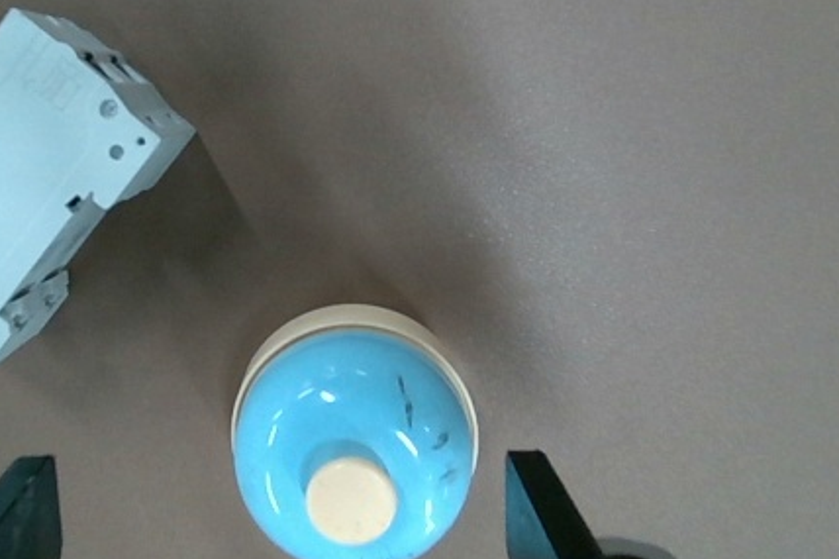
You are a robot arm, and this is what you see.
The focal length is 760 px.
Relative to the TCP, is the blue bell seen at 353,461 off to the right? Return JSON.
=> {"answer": true}
